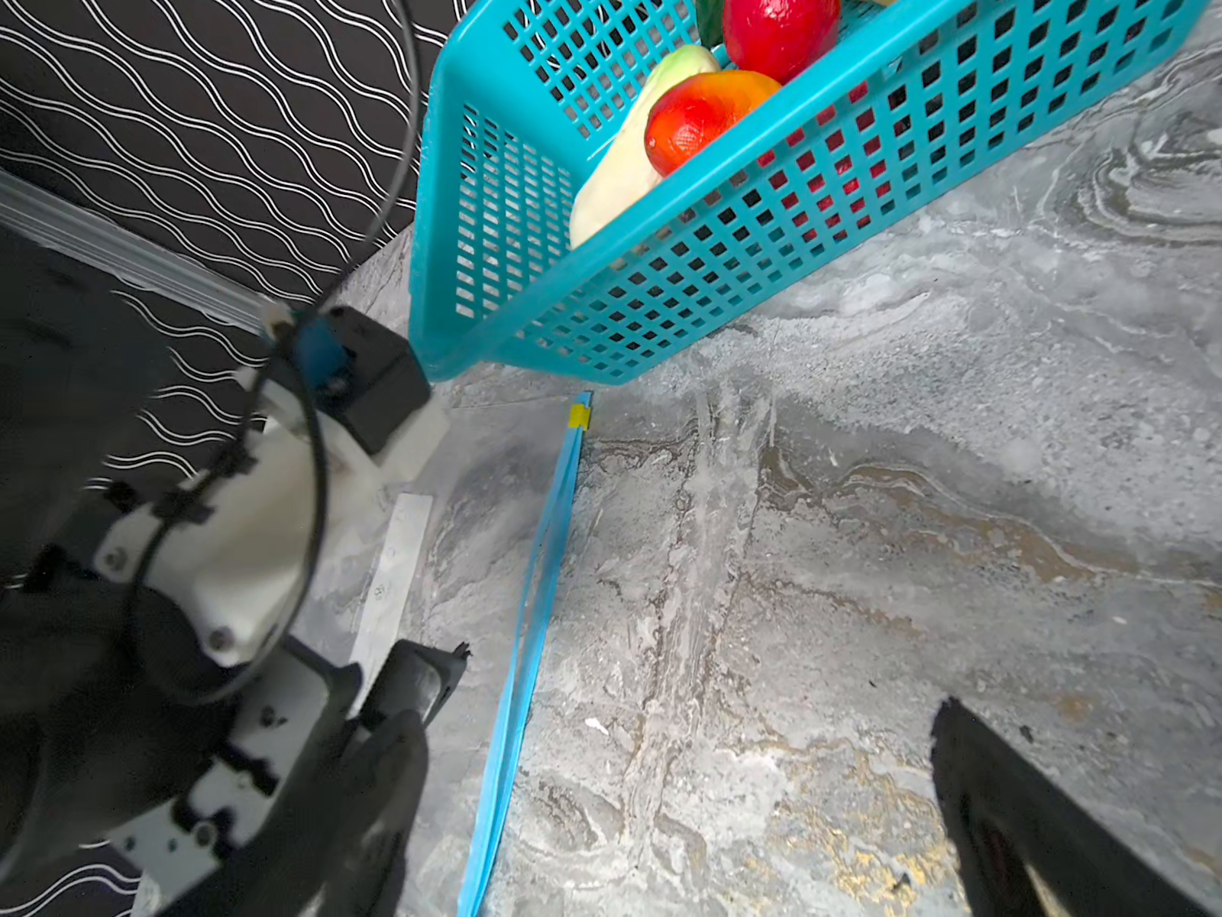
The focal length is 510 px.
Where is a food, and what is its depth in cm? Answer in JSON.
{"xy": [710, 100], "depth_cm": 23.9}
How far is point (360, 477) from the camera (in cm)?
15.7
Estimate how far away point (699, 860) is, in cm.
19.8
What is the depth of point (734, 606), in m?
0.22
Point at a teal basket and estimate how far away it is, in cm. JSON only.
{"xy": [945, 81], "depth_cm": 16.3}
